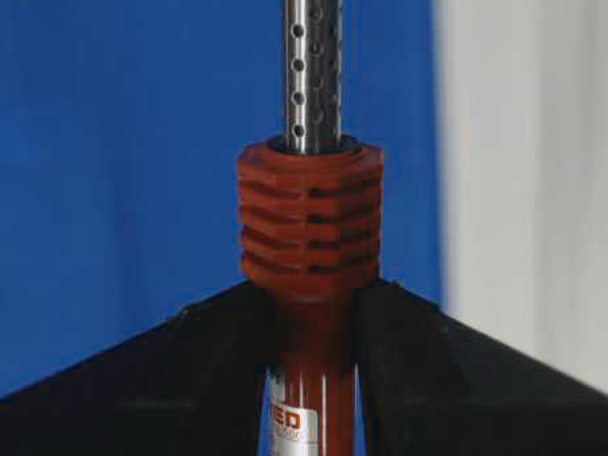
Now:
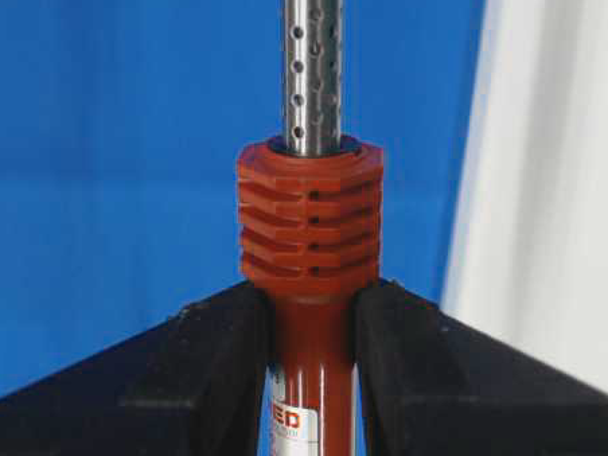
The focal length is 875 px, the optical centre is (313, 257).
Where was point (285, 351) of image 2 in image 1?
moved
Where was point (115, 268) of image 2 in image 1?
out of view
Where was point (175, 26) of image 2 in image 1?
out of view
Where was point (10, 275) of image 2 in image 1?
out of view
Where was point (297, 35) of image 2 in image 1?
moved
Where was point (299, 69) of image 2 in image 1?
moved
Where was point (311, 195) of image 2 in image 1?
moved
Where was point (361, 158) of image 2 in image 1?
moved
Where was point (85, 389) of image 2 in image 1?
on the gripper
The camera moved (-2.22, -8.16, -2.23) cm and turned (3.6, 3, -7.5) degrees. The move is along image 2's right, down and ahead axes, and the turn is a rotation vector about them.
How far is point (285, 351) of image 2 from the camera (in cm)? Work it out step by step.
In image 1: it moved, so can't triangulate
Depth ≈ 15.2 cm
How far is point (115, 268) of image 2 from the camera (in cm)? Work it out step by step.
In image 1: out of view, so can't triangulate
Depth ≈ 30.3 cm
